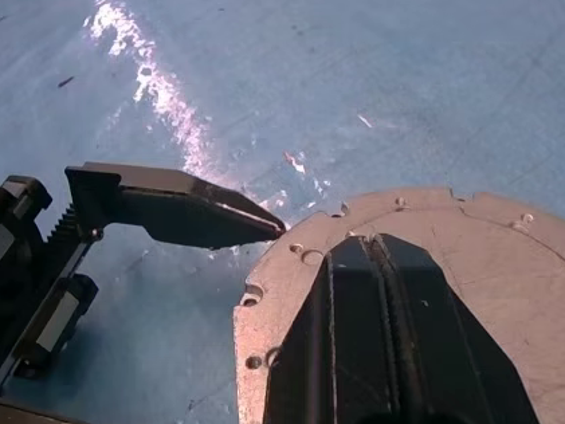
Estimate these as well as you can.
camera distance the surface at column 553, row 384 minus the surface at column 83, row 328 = -118 mm
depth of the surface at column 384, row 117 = 220 mm
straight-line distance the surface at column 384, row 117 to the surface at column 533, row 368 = 144 mm
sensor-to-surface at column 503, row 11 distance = 231 mm
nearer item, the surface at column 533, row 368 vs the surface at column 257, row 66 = The surface at column 533, row 368
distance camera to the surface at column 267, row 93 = 251 mm
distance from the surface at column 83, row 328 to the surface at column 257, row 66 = 146 mm
